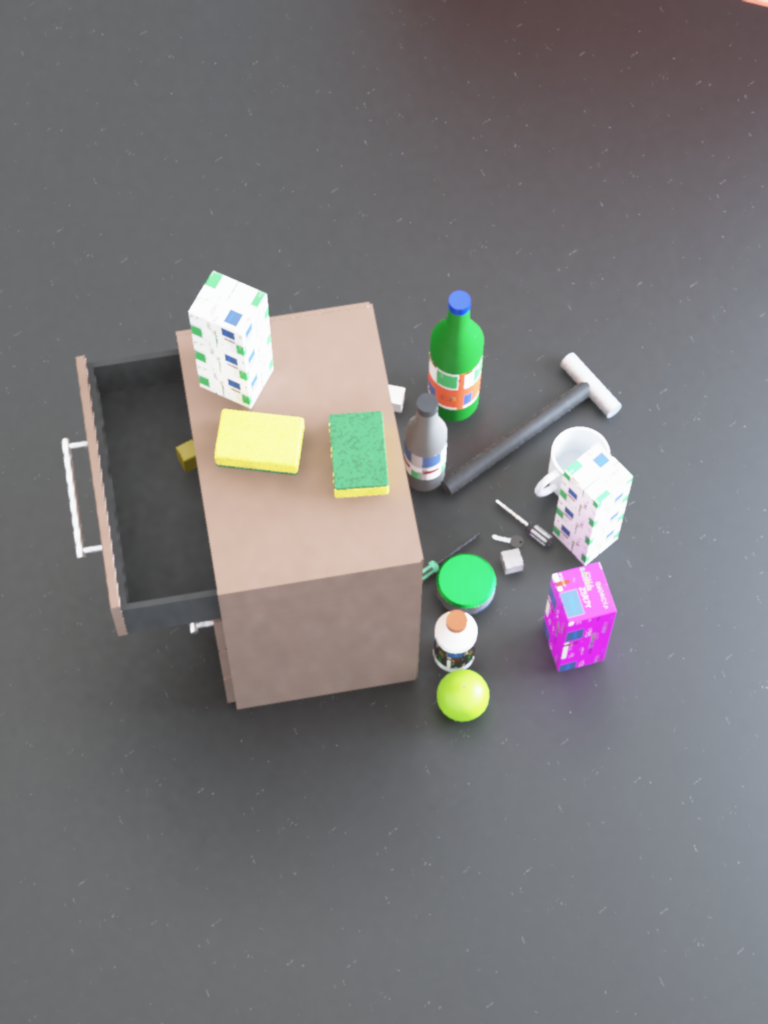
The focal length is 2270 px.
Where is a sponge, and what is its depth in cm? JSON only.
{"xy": [358, 454], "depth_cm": 285.4}
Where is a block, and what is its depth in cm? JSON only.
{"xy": [187, 455], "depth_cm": 295.9}
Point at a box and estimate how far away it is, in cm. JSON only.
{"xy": [579, 617], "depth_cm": 305.6}
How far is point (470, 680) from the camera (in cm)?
315.3
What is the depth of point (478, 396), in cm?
338.2
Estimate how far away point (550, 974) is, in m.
3.05
